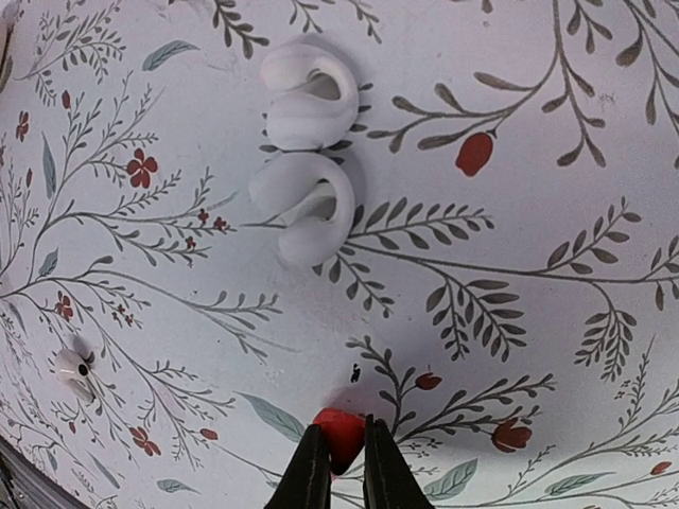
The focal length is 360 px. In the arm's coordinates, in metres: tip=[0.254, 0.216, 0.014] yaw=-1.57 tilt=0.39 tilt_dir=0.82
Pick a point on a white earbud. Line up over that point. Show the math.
White earbud: pixel (291, 175)
Spot straight below the gripper: (352, 420)
Error right in the picture: about -0.010 m
Error up in the picture: about 0.071 m
Picture right, in the arm's axes = (cos(yaw), sin(yaw)) = (cos(-1.57), sin(-1.57)) = (0.001, -1.000)
Picture up, in the arm's axes = (-sin(yaw), cos(yaw)) = (1.000, 0.001)
Move = error right * picture right + error up * picture up = -0.010 * (0.001, -1.000) + 0.071 * (1.000, 0.001) = (0.071, 0.010) m
Goal = tip + move = (0.254, 0.216) + (0.071, 0.010) = (0.325, 0.226) m
Distance to move = sqrt(0.071^2 + 0.010^2) = 0.072 m
Lined up before moving (within 0.02 m)? 0.072 >= 0.02, so no
